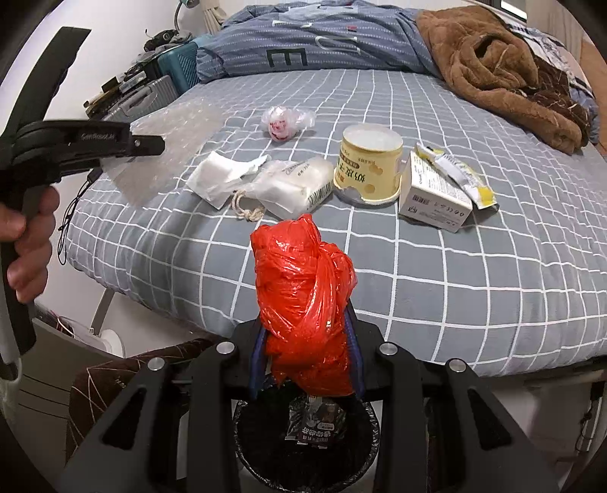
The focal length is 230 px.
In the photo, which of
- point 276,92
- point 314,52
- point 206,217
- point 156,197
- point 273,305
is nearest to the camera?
point 273,305

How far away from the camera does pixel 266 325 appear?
91 mm

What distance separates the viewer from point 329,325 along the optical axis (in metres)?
0.09

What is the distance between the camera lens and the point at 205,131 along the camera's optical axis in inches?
8.00

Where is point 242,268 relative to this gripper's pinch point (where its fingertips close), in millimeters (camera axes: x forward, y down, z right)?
(96, -15, -68)

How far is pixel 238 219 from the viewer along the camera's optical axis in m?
0.26

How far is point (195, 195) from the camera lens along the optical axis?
291mm

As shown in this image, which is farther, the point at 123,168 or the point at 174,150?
the point at 174,150

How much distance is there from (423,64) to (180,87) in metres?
1.05

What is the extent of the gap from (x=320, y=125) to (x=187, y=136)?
0.841ft

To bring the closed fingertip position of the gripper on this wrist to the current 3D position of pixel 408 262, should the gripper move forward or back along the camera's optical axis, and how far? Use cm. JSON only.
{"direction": "forward", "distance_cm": 7.2}

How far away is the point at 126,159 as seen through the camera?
5.41 inches

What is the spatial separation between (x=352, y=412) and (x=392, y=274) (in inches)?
17.12

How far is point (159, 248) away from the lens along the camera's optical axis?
25.6 cm

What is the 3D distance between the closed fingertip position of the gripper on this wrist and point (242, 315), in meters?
0.11

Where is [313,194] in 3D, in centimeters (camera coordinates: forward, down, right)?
(23.6, -5.4, 0.5)

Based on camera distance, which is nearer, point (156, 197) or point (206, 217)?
point (206, 217)

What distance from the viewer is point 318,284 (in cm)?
9.5

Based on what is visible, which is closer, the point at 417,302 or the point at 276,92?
the point at 417,302

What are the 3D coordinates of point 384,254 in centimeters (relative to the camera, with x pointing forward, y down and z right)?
(20.9, 0.7, 7.0)

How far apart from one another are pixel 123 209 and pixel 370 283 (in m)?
0.41

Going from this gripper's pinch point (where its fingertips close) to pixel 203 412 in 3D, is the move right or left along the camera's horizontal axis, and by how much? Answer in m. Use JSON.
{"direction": "left", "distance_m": 0.030}

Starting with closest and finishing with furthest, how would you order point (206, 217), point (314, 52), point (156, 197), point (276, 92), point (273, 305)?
point (273, 305) → point (206, 217) → point (156, 197) → point (276, 92) → point (314, 52)

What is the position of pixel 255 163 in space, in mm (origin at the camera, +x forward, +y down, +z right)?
(289, -110, -72)

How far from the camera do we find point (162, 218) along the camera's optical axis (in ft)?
0.93

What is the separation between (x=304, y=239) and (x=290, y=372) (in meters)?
0.06

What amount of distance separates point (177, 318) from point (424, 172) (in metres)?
0.34
